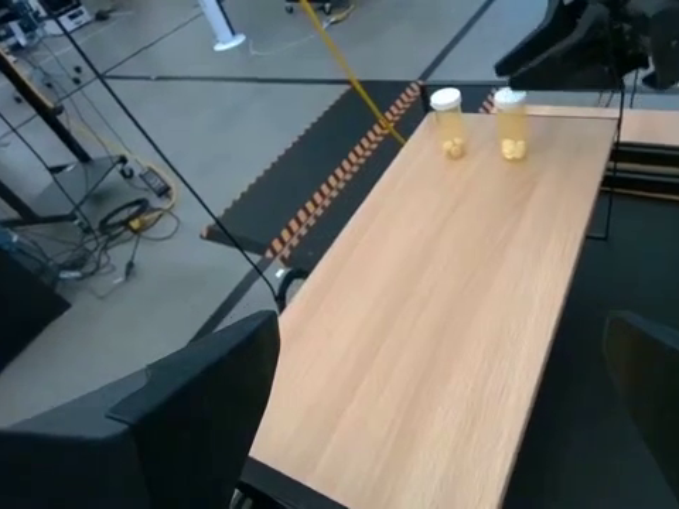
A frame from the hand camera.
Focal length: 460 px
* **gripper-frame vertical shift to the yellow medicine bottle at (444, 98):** Up 5.1 cm.
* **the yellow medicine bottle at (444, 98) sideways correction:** Right 3.1 cm.
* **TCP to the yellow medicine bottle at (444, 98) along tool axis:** 33.1 cm.
